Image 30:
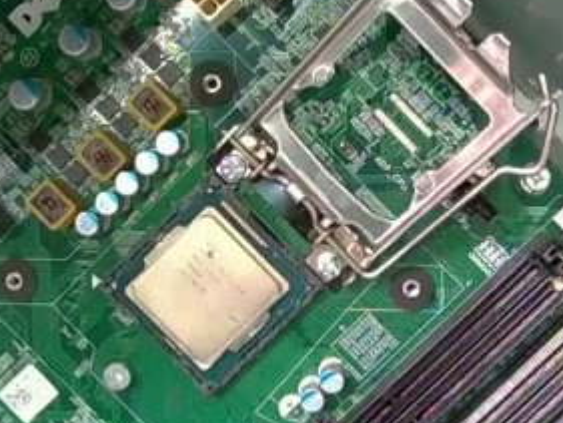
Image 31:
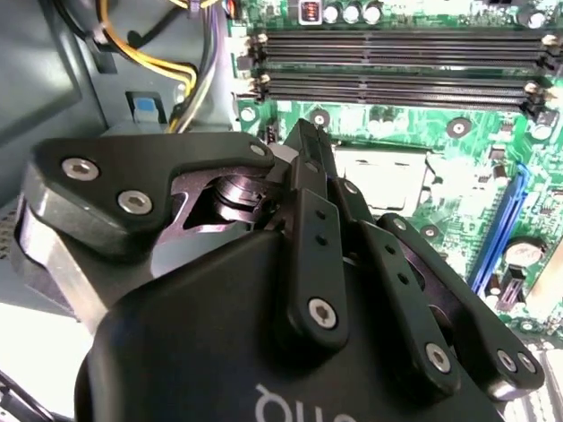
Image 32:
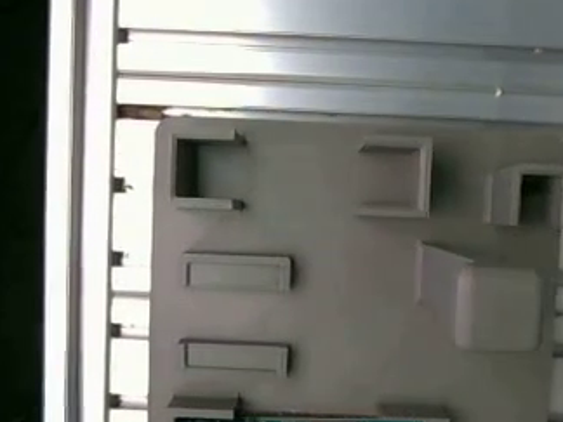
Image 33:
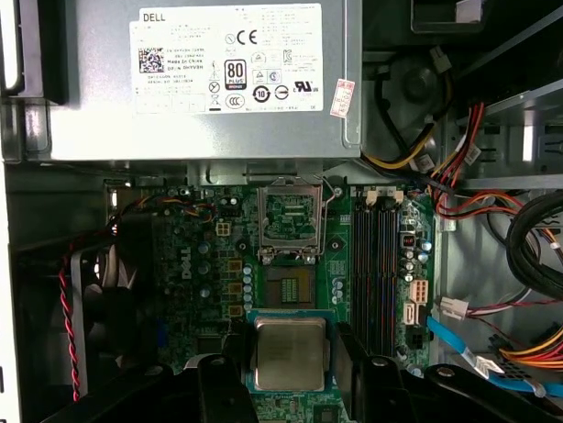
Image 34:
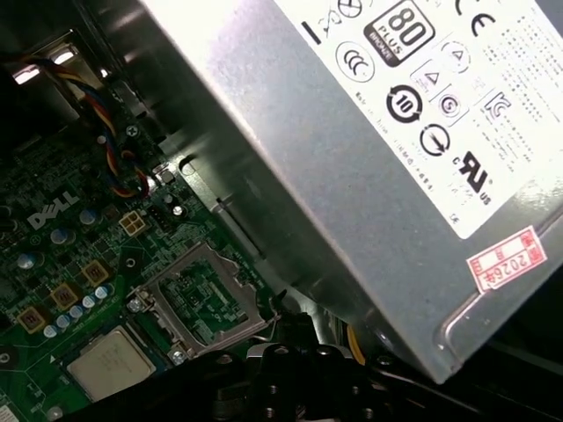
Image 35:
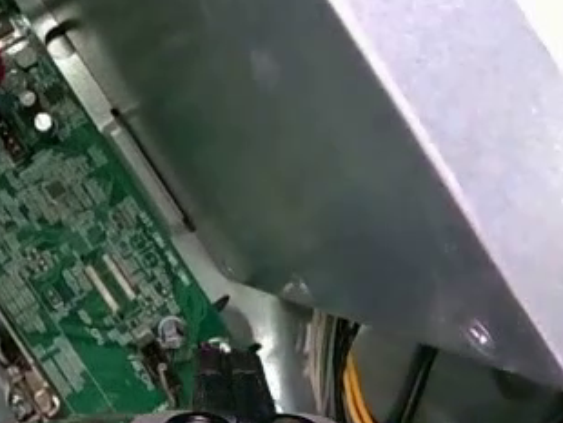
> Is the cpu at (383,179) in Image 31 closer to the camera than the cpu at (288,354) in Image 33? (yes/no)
No.
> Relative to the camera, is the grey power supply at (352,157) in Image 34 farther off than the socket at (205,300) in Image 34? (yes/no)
No.
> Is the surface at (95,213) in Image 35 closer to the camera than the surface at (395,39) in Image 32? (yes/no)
Yes.
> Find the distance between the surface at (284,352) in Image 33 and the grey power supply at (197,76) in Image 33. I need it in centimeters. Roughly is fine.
12 cm.
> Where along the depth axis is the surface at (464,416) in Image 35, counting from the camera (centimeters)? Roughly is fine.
25 cm.
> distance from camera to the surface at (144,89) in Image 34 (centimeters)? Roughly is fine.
15 cm.
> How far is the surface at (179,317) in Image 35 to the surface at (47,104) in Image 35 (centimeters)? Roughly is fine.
7 cm.
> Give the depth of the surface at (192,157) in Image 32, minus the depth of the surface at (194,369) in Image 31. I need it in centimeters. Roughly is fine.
31 cm.
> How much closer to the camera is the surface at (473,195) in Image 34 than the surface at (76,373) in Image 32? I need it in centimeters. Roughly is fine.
32 cm.
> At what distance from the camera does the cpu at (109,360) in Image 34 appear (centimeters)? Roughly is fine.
17 cm.
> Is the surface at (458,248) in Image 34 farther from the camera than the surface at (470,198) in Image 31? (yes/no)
No.
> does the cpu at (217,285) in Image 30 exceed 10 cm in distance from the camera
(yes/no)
Yes.
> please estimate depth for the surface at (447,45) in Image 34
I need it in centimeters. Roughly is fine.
6 cm.
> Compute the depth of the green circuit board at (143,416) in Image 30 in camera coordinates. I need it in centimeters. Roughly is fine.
22 cm.
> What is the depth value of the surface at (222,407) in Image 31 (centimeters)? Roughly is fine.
5 cm.
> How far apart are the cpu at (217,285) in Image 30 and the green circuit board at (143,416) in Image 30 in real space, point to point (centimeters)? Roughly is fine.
4 cm.
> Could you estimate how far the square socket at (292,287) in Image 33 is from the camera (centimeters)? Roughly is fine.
30 cm.
